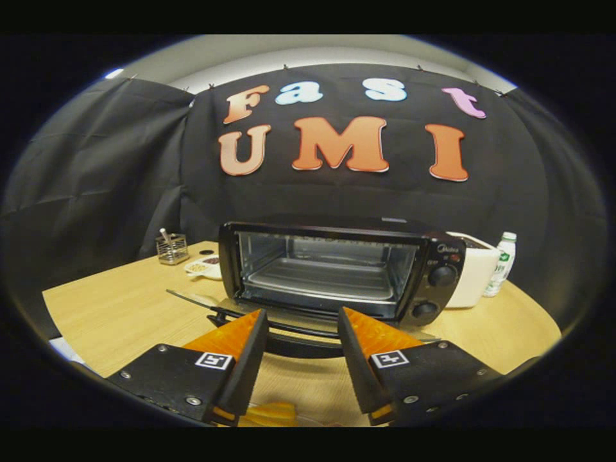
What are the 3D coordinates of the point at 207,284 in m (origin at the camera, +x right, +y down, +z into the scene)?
(-0.255, 0.154, 0.474)

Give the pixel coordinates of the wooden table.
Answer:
(124, 314)

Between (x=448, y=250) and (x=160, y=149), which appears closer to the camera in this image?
(x=448, y=250)

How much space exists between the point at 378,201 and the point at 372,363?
77.3 centimetres

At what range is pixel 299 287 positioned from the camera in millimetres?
333

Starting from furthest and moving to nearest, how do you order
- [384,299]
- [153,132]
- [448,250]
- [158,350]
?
[153,132] > [384,299] > [448,250] > [158,350]

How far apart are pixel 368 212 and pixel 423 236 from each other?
0.577 m

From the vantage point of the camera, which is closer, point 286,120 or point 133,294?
point 133,294

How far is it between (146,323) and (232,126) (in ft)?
3.397

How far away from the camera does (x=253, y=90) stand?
0.823 metres

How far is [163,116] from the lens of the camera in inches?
32.32

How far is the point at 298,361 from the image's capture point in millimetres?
226

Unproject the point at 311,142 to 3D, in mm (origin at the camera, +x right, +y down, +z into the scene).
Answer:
(16, -424, 801)

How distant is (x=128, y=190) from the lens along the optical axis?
2.575 ft

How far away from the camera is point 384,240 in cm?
25.0

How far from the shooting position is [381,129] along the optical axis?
2.304 ft

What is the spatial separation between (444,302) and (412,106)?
848 millimetres

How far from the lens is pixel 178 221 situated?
43.03 inches
